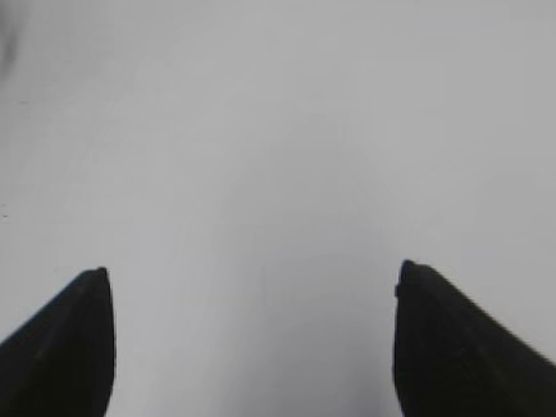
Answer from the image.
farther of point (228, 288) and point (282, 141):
point (282, 141)
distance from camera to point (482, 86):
19.2 in
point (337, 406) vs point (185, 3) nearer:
point (337, 406)
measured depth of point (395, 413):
13.7 in
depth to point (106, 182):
16.5 in
